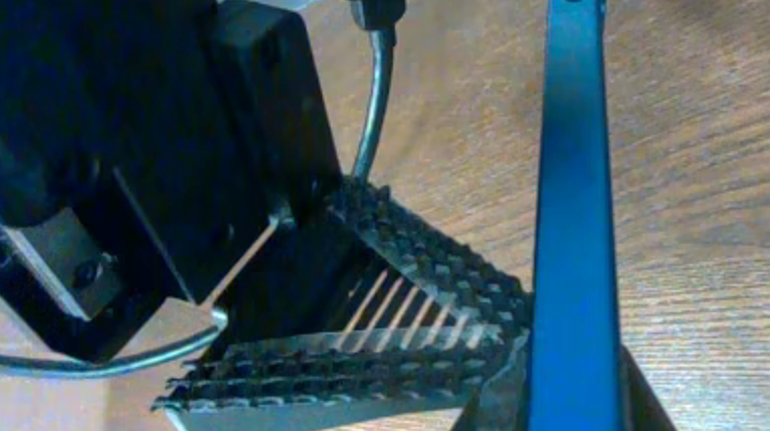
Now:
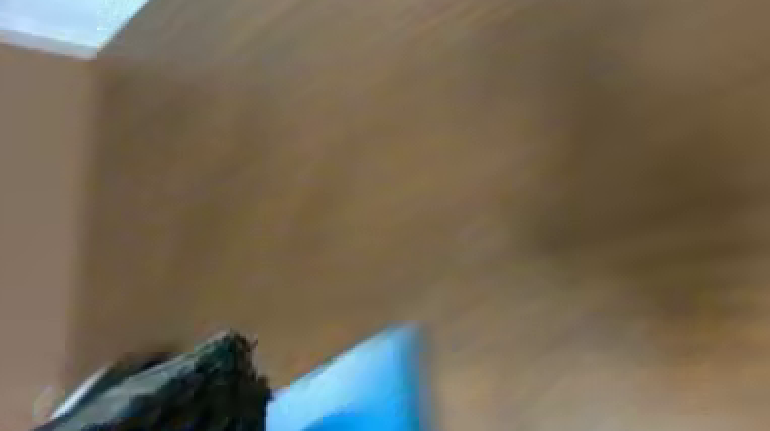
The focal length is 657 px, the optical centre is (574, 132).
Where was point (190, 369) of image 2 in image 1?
on the gripper
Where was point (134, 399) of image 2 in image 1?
on the gripper
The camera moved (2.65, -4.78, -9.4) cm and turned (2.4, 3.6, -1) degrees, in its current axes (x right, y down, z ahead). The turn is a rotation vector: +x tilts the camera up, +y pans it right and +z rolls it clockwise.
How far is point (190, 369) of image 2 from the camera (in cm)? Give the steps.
In image 1: it moves with the camera, so can't triangulate
Estimated depth ≈ 8.0 cm
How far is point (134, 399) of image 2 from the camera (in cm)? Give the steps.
In image 1: it moves with the camera, so can't triangulate
Estimated depth ≈ 7.2 cm
